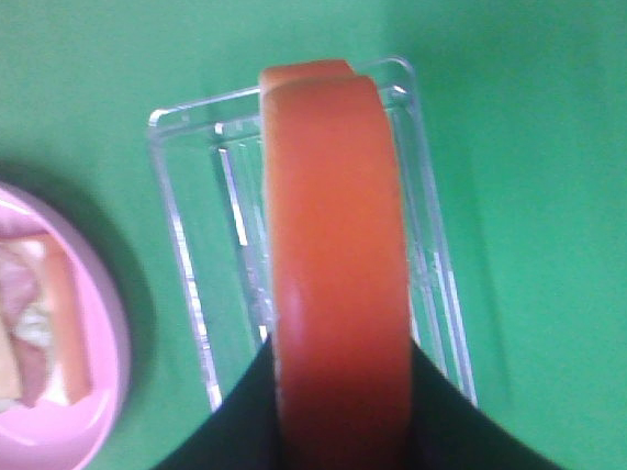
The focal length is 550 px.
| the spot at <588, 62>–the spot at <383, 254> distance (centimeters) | 22.8 |
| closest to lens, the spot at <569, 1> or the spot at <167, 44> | spot at <569, 1> |
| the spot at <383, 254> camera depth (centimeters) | 7.5 |
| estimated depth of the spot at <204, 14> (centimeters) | 30.5 |
